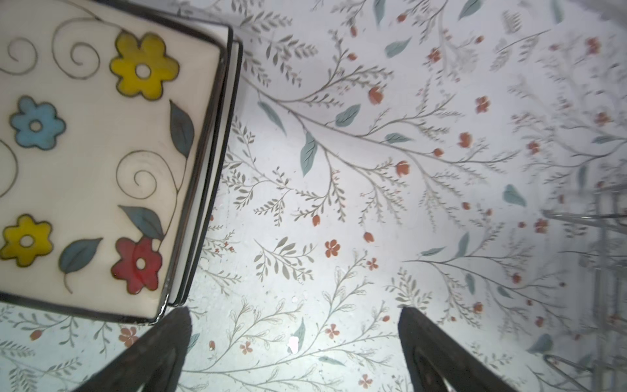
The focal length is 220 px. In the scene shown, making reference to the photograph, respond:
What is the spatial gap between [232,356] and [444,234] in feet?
0.81

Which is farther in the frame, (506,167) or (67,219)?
(506,167)

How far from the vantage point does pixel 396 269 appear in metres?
0.23

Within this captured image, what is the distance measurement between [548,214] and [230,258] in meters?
0.35

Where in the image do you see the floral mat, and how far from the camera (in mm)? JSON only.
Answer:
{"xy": [271, 217], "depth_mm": 216}

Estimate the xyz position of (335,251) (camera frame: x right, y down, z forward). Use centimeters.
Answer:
(4.0, 5.4, 22.2)

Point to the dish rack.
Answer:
(597, 258)

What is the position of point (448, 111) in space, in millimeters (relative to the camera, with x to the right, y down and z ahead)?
(161, -81, 229)

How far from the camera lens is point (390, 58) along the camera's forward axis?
22.2cm

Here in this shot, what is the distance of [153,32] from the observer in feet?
0.55

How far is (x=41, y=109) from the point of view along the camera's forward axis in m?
0.17

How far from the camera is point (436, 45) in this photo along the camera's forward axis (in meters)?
0.23

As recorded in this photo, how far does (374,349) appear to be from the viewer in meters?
0.23

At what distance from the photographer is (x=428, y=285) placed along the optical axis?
232mm

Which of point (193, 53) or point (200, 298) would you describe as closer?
point (193, 53)

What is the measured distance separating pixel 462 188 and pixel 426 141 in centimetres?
6.2

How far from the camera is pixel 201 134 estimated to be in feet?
0.56

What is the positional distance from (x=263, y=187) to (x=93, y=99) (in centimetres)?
14.6

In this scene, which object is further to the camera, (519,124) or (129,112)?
(519,124)
